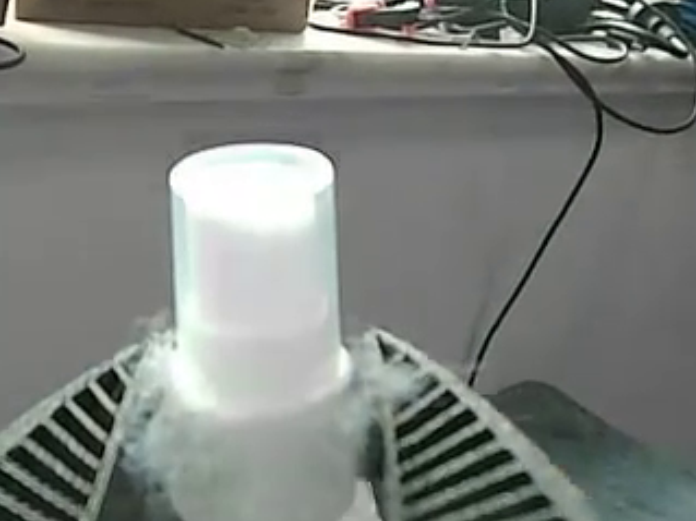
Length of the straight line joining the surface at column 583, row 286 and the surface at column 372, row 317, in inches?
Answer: 9in
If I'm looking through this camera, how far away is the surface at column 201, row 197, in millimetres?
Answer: 109mm
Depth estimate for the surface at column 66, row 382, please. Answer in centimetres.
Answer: 54cm
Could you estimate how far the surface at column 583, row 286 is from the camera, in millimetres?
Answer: 844mm
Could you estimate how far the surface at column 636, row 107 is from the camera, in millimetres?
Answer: 809mm
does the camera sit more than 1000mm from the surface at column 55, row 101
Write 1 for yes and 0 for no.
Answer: 0
